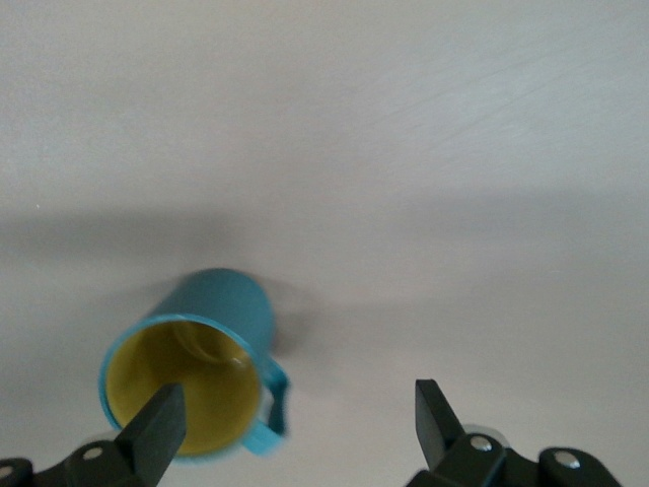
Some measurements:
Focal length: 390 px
the teal cup at <208, 350> camera depth: 0.29 m
measured distance pixel <176, 409> to pixel <93, 137>: 0.21 m
lens-to-pixel <446, 311> distance: 0.30 m
distance from pixel <213, 155> to the teal cup at <208, 350>: 0.14 m
estimated depth of pixel <213, 155>: 0.27 m
depth at pixel <381, 453>: 0.32 m
